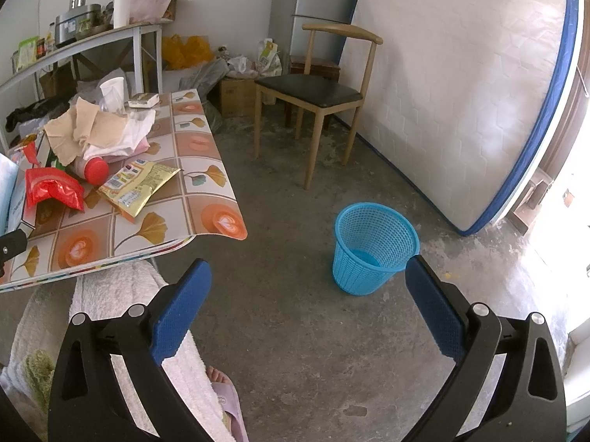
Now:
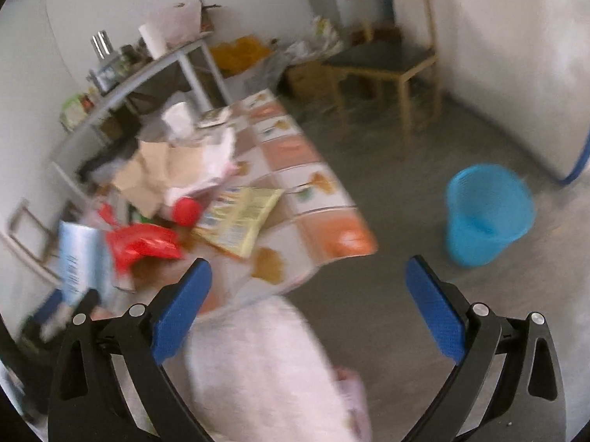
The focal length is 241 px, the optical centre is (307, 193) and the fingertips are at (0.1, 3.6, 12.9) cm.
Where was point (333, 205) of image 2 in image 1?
[220, 194]
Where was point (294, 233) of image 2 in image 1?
[180, 206]
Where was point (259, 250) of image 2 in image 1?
[148, 214]
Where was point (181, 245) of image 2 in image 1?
[85, 200]
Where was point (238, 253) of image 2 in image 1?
[130, 212]
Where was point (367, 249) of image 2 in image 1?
[239, 234]
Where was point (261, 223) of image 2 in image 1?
[154, 190]
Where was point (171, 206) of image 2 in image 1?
[86, 161]
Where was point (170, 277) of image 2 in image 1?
[69, 226]
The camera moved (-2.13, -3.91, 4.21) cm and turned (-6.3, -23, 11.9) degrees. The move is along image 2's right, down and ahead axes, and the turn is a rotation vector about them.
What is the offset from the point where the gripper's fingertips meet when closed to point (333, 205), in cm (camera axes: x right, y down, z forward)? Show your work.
In image 1: (220, 194)
Lens distortion: small
Corrected for the turn = (220, 194) rotated by (6.3, 23, -11.9) degrees = (319, 175)
Shift in y = 175 - 205 = -30 px
Pixels from centre = 175 - 193 = -18 px
Depth = (focal length × move down - pixels from centre × move ahead) / shift = (241 × (-3.91) - (-18) × 4.21) / (-30) = (-942.31 - (-75.78)) / (-30) = -866.53 / (-30) = 28.9 cm
Right of the camera = (x - centre x) × depth / focal length = (333 - 307) × 28.9 / 241 = 3.1 cm
Down from the camera = (y - centre y) × depth / focal length = (205 - 193) × 28.9 / 241 = 1.4 cm
From the fingertips = (right, down, depth) - fingertips = (3.1, 1.4, 28.9) - (0.1, 3.6, 12.9) = (3.0, -2.2, 16.0) cm
Between the fingers? no
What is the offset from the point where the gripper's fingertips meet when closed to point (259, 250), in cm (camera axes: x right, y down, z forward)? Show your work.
In image 1: (148, 214)
Lens distortion: too large to triangulate
Estimated depth ≈ 25.3 cm
Right of the camera ≈ -5.2 cm
Down from the camera ≈ 6.2 cm
From the fingertips = (right, down, depth) - fingertips = (-5.2, 6.2, 25.3) - (0.1, 3.6, 12.9) = (-5.3, 2.6, 12.4) cm
Between the fingers? no
